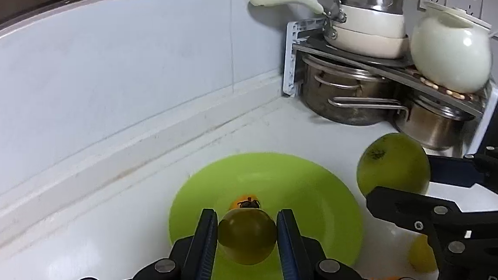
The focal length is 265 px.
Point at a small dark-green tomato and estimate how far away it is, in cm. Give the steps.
Pixel: (246, 236)
Edges: (224, 251), (269, 215)
Apparent span = √((269 - 224)² + (251 - 215)²) = 58 px
True span ≈ 2.6 cm
Distance = focal length · true span / apparent span = 265 · 2.6 / 58 = 11.9 cm
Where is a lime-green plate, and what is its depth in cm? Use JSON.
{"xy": [319, 201], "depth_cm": 31.7}
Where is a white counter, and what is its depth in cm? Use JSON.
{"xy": [78, 244], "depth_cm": 26.3}
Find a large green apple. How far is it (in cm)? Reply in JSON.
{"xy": [392, 165], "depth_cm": 13.6}
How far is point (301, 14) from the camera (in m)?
0.524
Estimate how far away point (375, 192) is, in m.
0.133
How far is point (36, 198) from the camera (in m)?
0.269
